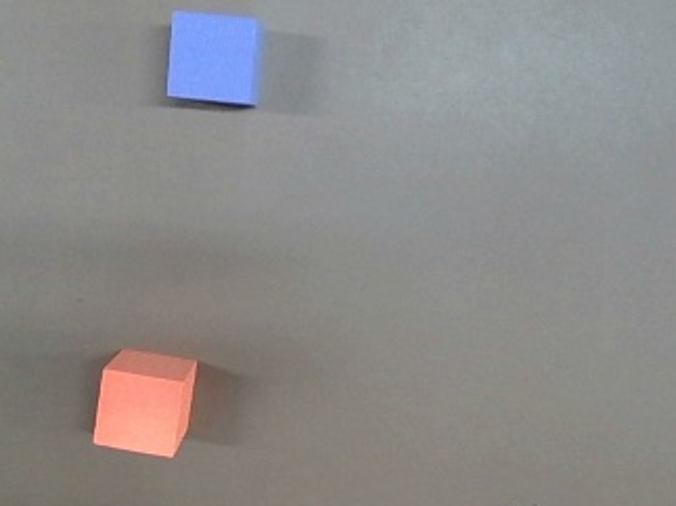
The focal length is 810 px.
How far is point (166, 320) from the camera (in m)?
0.660
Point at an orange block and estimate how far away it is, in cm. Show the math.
Position in the image: (143, 385)
Edge pixels: (137, 450), (152, 355)
Size in pixels = √((152 − 137)² + (450 − 355)²) = 96 px
Real size ≈ 7.3 cm
Distance from the camera = focal length × real size / size in pixels = 810 × 7.3 / 96 = 61.6 cm
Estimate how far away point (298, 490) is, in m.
0.677
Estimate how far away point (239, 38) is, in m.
0.573
